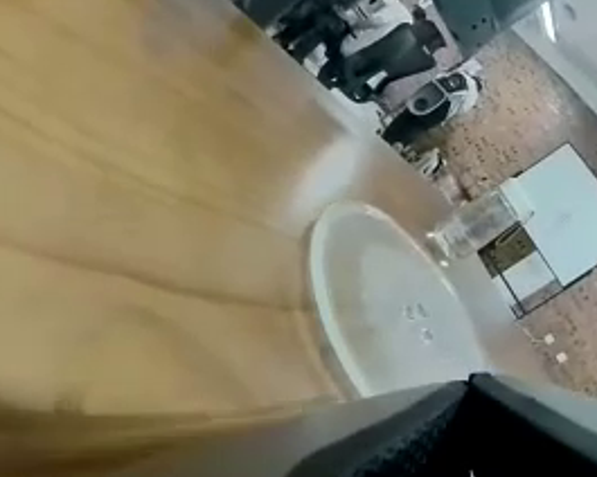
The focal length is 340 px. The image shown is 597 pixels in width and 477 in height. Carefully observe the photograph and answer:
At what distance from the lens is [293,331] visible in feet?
0.64

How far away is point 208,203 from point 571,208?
332.7cm

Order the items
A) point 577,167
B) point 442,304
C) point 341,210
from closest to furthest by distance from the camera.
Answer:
1. point 341,210
2. point 442,304
3. point 577,167

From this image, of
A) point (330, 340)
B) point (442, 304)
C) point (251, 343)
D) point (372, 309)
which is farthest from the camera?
point (442, 304)

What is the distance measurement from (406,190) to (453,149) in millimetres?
3906

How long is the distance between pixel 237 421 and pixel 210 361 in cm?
2.7

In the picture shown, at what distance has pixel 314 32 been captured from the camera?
227.3cm

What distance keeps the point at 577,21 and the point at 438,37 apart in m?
2.20

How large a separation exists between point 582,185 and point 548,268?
2.940 ft

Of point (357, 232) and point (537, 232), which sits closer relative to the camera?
point (357, 232)

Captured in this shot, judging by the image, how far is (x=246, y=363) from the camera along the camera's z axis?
0.540 ft

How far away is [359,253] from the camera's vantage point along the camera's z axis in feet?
0.94

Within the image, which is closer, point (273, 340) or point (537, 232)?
point (273, 340)

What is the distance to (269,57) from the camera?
39.4 cm

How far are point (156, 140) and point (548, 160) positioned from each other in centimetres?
345.4

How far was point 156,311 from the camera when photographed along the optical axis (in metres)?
0.15

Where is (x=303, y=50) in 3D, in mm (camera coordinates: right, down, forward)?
(-54, -1365, 2435)

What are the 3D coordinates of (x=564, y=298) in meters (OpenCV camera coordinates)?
(2.738, 0.718, 2.859)

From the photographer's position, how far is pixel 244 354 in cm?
16.7

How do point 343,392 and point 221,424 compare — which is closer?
point 221,424

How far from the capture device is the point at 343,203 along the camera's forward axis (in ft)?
1.01

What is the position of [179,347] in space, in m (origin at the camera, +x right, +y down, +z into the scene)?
(-0.050, 0.043, 0.148)

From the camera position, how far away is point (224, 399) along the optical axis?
0.481 ft
